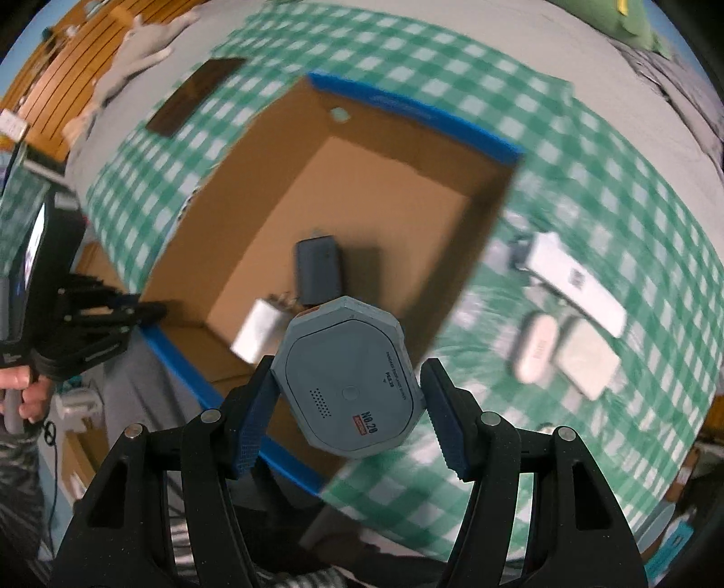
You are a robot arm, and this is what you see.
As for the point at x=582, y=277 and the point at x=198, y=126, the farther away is the point at x=198, y=126.
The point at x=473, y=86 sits 30 cm from the camera.
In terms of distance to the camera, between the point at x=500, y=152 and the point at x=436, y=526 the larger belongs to the point at x=436, y=526.
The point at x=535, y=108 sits 27 cm from the camera.
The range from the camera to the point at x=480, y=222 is 28 cm.
